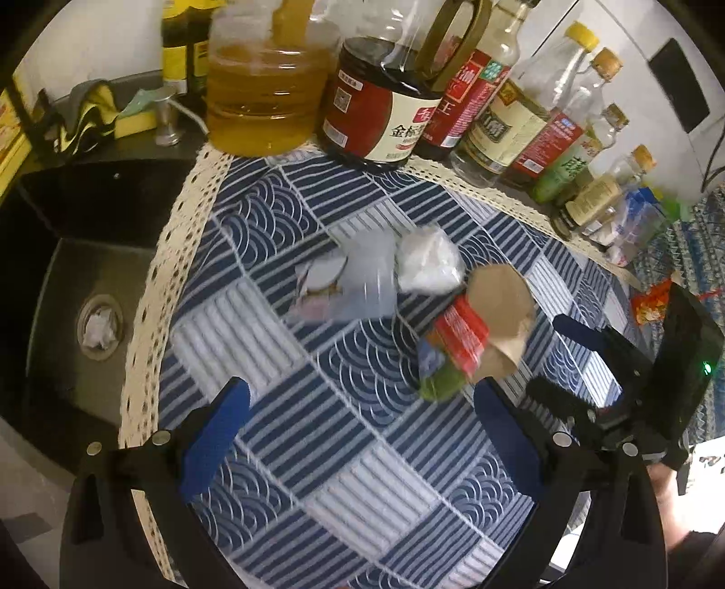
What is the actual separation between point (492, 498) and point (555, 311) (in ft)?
0.719

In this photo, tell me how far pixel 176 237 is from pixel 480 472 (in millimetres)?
313

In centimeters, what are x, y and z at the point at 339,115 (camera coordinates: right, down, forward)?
(-2.1, -16.4, 20.6)

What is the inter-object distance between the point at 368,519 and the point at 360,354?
0.125 metres

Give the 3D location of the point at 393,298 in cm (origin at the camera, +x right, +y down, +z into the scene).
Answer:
(1.8, -0.3, 17.4)

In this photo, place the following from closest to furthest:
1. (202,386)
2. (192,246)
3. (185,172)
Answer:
(202,386), (192,246), (185,172)

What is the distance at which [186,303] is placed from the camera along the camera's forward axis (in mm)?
164

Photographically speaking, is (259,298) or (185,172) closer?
(259,298)

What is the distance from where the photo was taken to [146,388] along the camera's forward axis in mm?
138

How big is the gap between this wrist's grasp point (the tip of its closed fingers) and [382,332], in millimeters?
78

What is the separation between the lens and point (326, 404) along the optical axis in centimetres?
17.8

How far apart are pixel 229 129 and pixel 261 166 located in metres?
0.049

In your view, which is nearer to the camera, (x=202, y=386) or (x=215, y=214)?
(x=202, y=386)

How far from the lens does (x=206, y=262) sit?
7.05 inches

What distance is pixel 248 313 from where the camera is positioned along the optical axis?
7.14 inches

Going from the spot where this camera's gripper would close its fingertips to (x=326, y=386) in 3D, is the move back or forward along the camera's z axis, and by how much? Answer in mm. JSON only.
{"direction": "forward", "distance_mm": 52}

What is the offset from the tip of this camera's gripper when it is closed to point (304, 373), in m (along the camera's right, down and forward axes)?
(-0.040, 0.013, 0.050)

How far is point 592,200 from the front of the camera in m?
0.263

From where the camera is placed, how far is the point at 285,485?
0.494 feet

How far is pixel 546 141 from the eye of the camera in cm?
24.0

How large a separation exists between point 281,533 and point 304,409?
0.095 m

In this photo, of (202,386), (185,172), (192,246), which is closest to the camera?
(202,386)

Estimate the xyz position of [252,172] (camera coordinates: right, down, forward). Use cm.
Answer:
(-10.0, -11.6, 21.7)

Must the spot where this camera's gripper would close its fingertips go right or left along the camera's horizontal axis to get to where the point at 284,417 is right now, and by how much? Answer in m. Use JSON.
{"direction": "left", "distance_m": 0.052}

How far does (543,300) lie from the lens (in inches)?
10.80

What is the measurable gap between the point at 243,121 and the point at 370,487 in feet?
1.005

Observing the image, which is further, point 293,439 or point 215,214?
point 215,214
